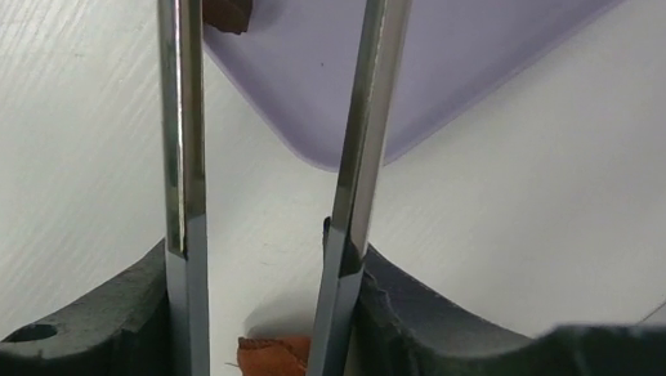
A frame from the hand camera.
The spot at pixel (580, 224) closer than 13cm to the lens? no
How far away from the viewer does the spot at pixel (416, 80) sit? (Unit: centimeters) Around 24.2cm.
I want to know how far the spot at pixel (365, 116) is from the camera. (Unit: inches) About 3.3in.
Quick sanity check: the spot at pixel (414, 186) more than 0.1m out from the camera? yes
